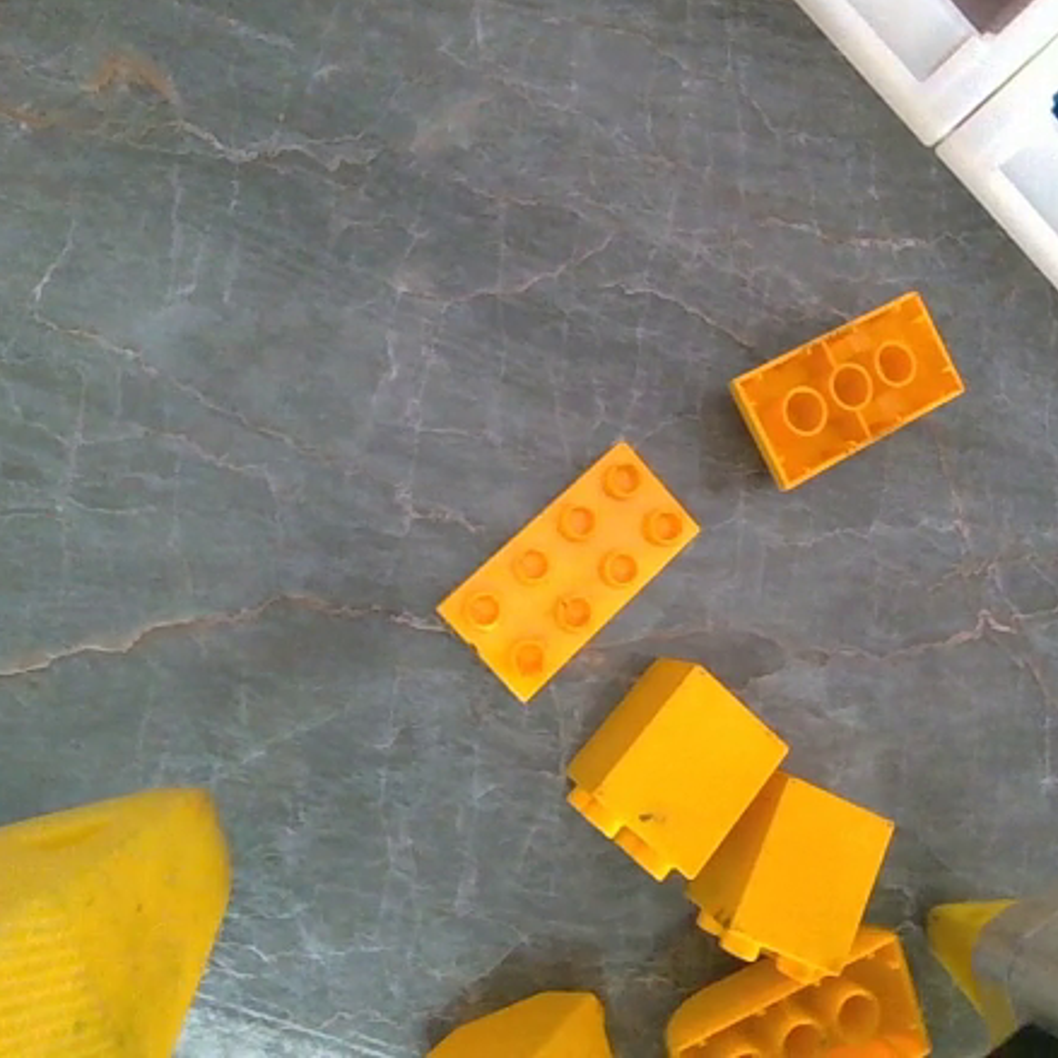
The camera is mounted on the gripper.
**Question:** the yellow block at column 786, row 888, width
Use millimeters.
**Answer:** In reality, the yellow block at column 786, row 888 is 38 millimeters wide.

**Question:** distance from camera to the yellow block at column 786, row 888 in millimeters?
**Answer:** The camera sees the yellow block at column 786, row 888 at a depth of 224 millimeters.

